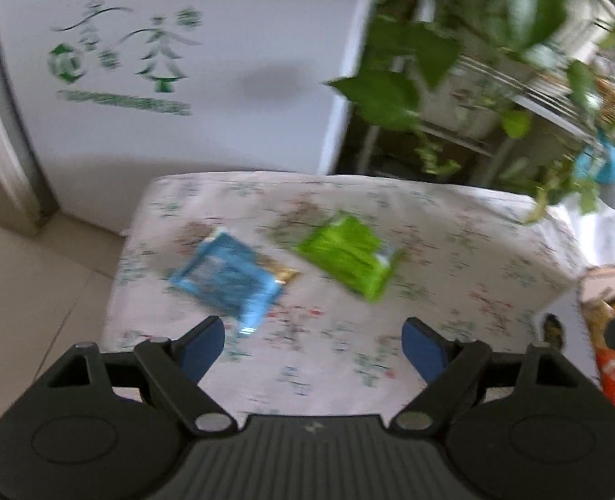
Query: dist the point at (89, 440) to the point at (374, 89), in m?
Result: 0.254 m
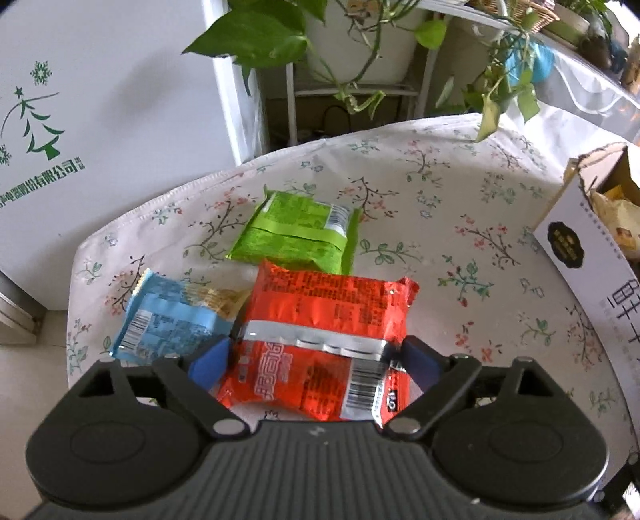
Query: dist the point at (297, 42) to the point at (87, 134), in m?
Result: 0.196 m
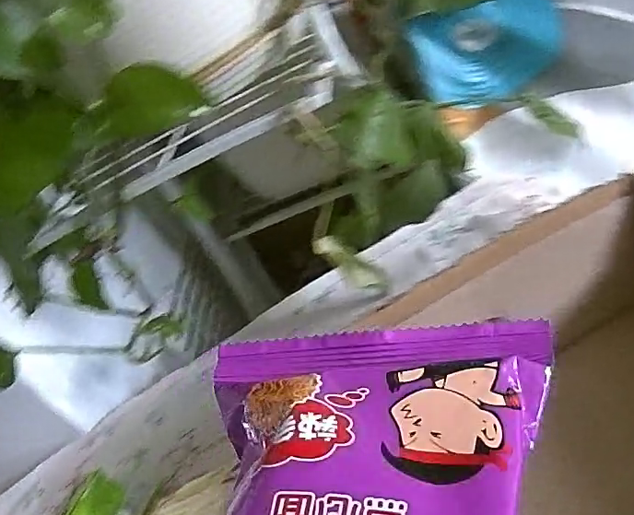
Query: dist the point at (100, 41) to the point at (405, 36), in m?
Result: 0.196 m
